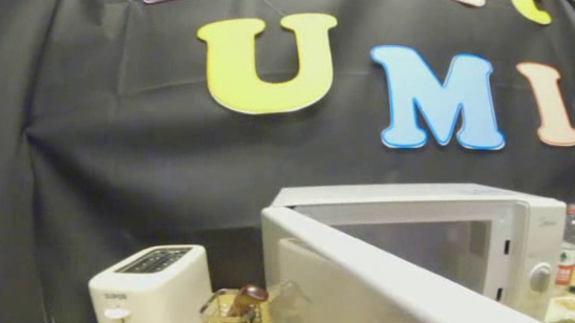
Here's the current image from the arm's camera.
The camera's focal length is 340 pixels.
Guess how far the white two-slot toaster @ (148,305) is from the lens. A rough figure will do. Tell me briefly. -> I'd say 0.38 m.
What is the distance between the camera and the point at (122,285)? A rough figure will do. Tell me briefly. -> 0.39 m.
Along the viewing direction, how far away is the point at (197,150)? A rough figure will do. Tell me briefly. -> I'd estimate 0.75 m.
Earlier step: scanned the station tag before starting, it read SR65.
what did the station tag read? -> SR65
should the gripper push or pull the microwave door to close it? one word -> push
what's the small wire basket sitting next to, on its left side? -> the white toaster
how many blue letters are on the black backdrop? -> one
